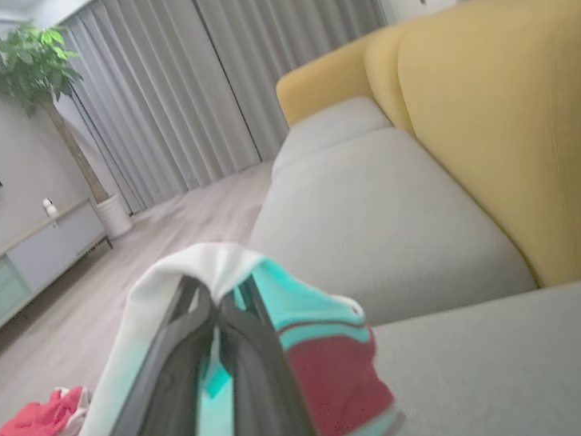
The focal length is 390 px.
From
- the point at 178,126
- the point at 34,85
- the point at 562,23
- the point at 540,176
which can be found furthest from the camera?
the point at 178,126

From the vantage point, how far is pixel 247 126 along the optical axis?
397.7cm

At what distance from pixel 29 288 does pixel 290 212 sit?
2103 millimetres

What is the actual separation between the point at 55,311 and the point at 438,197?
2.412 m

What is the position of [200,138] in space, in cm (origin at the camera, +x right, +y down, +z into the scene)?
(-93.8, -83.6, 403.8)

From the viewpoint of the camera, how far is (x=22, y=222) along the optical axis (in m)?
2.818

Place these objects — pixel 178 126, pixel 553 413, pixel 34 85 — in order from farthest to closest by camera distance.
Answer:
pixel 178 126 → pixel 34 85 → pixel 553 413

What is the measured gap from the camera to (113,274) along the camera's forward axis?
257.3 cm

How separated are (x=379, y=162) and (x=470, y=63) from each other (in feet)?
1.768

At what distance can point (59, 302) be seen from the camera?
248.9 cm

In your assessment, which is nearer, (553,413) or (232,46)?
(553,413)

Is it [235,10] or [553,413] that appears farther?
[235,10]

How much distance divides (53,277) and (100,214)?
0.947 meters

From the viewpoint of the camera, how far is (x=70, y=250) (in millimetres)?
2797

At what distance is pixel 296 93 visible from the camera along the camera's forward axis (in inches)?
116.83

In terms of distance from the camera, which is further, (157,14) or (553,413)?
(157,14)

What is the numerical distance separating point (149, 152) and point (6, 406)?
3073mm

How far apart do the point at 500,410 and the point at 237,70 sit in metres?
3.807

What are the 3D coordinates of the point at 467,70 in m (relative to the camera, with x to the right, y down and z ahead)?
(0.314, -0.266, 0.787)

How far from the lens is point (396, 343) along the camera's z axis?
53.3 centimetres

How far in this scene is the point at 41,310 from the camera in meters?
2.475

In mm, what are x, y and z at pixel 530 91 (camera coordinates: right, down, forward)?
(311, -166, 584)

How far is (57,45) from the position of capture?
3.189 meters
